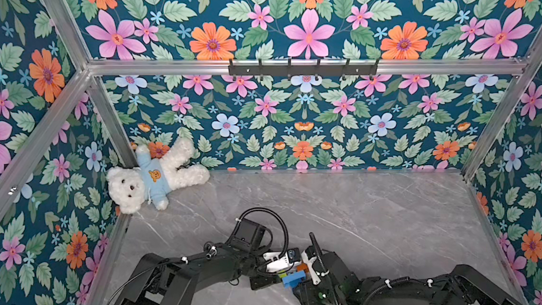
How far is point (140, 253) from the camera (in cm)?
102.3
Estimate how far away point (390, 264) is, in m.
1.003
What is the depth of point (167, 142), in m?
1.165
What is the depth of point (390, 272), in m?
0.997
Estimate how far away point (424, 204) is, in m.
1.141
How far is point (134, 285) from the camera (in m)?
0.513
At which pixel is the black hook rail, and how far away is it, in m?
(348, 69), 0.930 m
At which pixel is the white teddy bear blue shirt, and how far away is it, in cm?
(150, 182), 109.6 cm
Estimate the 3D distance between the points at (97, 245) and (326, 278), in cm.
72.6
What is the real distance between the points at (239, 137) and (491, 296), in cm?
86.3
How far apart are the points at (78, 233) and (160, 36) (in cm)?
57.2
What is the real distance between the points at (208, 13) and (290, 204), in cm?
58.7
